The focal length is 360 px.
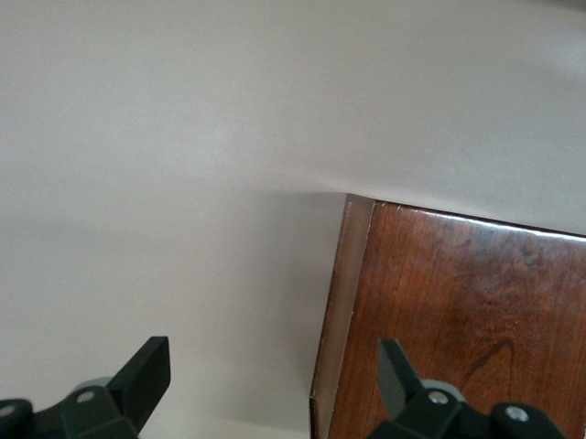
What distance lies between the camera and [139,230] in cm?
56.5

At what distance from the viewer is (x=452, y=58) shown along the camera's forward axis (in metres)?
0.524

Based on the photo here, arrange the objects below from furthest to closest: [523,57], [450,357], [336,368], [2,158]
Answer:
[2,158]
[523,57]
[336,368]
[450,357]

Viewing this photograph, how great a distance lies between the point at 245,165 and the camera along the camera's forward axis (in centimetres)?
54.9

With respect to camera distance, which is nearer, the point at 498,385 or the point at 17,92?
the point at 498,385

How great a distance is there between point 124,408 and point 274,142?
1.538ft

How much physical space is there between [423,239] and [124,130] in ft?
1.538

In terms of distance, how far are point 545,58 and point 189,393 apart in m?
0.767

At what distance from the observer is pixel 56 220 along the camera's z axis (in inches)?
22.27

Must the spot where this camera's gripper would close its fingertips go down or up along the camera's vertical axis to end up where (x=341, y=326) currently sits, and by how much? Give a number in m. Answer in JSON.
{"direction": "down", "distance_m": 0.053}

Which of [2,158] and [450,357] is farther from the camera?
[2,158]

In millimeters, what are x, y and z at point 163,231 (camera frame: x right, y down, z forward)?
(-211, 13, 564)

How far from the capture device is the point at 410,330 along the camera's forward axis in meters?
0.352

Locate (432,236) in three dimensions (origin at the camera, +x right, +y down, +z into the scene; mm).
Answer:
(132, 13, 342)

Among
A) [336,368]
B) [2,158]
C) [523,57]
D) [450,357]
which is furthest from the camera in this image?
[2,158]

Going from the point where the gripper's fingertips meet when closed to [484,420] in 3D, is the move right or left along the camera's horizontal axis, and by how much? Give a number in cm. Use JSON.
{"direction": "right", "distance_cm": 6.5}

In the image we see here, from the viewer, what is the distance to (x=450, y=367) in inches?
14.01

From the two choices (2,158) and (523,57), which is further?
(2,158)

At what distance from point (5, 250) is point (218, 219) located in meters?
0.354

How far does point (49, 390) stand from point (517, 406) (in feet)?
2.399

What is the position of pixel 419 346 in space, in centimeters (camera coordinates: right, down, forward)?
(12.4, 12.3, 35.4)

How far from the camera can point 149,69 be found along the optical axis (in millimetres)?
537

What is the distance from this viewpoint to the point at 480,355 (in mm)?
354

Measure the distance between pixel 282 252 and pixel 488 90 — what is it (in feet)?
1.305

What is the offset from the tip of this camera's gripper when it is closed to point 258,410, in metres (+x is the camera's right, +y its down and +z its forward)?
(-0.052, 0.252, 0.429)

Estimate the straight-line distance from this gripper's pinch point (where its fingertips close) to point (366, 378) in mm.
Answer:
231

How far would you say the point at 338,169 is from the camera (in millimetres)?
546
